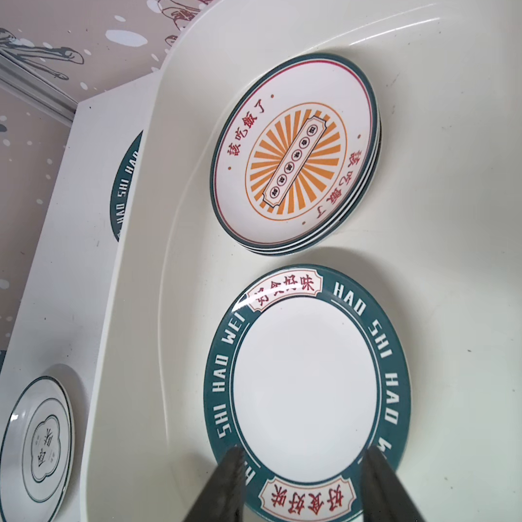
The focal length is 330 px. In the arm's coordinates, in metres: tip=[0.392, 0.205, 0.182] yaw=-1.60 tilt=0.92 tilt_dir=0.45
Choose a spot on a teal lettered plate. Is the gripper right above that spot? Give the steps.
Teal lettered plate: pixel (306, 397)
Spot straight below the gripper: (410, 421)
Gap right in the picture: about -0.082 m
Gap up in the picture: about 0.013 m
Picture right, in the arm's axes = (cos(yaw), sin(yaw)) = (cos(-1.60), sin(-1.60)) = (-0.029, -1.000)
Picture up, in the arm's axes = (-sin(yaw), cos(yaw)) = (1.000, -0.029)
Move = gap right * picture right + gap up * picture up = -0.082 * (-0.029, -1.000) + 0.013 * (1.000, -0.029) = (0.015, 0.082) m
New position = tip + move = (0.392, 0.205) + (0.015, 0.082) = (0.407, 0.287) m
Length of the move = sqrt(0.015^2 + 0.082^2) = 0.083 m
Lined up (within 0.02 m)? 0.083 >= 0.02, so no
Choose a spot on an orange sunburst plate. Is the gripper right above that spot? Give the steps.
Orange sunburst plate: pixel (294, 158)
Spot straight below the gripper: (410, 421)
Gap right in the picture: about -0.086 m
Gap up in the picture: about 0.212 m
Picture right, in the arm's axes = (cos(yaw), sin(yaw)) = (cos(-1.60), sin(-1.60)) = (-0.029, -1.000)
Picture up, in the arm's axes = (-sin(yaw), cos(yaw)) = (1.000, -0.029)
Move = gap right * picture right + gap up * picture up = -0.086 * (-0.029, -1.000) + 0.212 * (1.000, -0.029) = (0.214, 0.080) m
New position = tip + move = (0.392, 0.205) + (0.214, 0.080) = (0.606, 0.285) m
Length of the move = sqrt(0.214^2 + 0.080^2) = 0.228 m
Lined up (within 0.02 m)? 0.228 >= 0.02, so no
